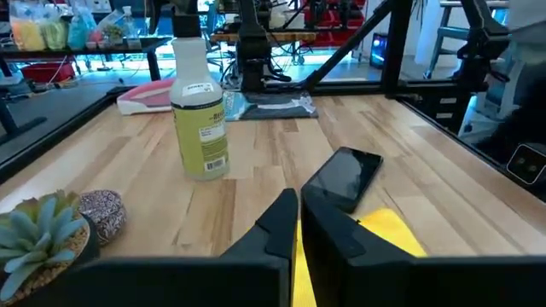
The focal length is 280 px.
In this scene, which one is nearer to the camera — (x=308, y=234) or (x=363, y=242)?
(x=363, y=242)

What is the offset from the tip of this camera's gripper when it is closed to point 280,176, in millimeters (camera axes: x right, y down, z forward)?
(-3, 12, 304)

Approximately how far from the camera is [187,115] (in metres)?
0.34

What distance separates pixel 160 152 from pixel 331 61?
1.543ft

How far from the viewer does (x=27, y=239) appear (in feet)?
0.62

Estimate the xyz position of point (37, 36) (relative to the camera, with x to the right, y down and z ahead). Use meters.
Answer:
(-2.078, -1.045, 2.383)

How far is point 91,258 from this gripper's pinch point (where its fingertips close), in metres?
0.21

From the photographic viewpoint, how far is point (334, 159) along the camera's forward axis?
1.455 feet

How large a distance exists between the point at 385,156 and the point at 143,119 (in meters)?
0.52

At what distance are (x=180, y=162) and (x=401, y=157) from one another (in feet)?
1.20

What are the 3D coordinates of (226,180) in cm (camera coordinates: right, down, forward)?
(-7.2, 3.6, 40.9)

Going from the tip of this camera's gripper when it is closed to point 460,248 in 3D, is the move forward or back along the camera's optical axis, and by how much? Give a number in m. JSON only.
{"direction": "forward", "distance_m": 0.174}

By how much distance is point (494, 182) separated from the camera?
0.38 meters

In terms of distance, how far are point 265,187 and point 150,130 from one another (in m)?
0.33

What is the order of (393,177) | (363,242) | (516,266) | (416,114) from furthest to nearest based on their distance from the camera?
(416,114)
(393,177)
(363,242)
(516,266)

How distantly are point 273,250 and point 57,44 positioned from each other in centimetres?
323.3

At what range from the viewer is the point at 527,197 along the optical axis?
1.155 ft

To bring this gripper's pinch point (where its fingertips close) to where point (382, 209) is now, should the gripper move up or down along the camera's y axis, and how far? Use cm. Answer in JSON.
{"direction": "down", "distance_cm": 4.7}

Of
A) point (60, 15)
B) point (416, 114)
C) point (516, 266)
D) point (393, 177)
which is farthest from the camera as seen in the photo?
point (60, 15)

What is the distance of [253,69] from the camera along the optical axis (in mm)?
717

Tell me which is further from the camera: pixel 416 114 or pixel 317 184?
pixel 416 114

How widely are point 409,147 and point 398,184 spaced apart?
128mm

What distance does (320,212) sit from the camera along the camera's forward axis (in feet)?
0.27

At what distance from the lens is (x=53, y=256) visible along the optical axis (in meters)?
0.20

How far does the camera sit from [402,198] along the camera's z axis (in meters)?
0.36

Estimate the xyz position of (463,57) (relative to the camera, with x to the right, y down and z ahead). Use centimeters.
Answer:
(50.2, -26.3, 72.9)

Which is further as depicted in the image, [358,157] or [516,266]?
[358,157]
